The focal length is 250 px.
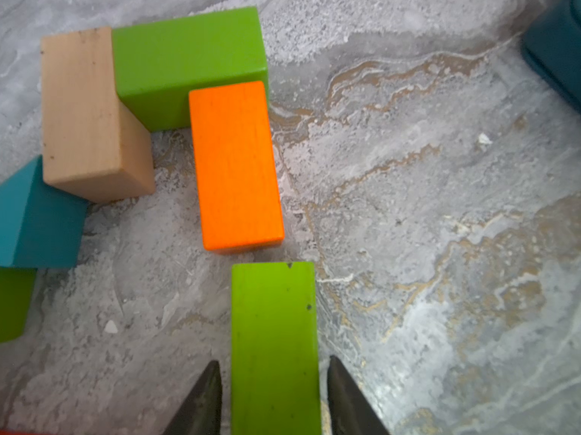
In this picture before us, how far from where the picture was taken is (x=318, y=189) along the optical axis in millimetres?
124

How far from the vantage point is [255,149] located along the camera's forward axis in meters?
0.095

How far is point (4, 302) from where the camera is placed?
9.4cm

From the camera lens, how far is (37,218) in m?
0.089

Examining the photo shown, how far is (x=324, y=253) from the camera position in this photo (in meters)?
0.119

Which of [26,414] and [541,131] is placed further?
[541,131]

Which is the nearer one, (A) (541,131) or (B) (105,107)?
(B) (105,107)

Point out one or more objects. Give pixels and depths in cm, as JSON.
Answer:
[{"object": "green brick", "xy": [273, 337], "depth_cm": 8.5}, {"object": "orange brick", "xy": [235, 166], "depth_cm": 9.4}, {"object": "teal wedge", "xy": [8, 224], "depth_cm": 8.3}, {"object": "tan brick", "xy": [82, 111], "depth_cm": 9.2}]

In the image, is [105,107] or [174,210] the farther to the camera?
[174,210]

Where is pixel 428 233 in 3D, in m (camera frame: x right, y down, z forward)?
(0.065, 0.008, 0.125)

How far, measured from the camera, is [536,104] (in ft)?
0.463

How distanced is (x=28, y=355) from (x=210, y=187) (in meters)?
0.108

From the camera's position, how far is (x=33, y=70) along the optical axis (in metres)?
0.123

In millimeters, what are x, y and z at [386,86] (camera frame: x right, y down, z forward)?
(49, -63, 136)

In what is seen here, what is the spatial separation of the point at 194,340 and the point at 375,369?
3.19 inches

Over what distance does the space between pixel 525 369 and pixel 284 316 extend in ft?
0.379

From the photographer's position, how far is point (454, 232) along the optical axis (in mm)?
126

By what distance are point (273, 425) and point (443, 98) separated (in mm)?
158
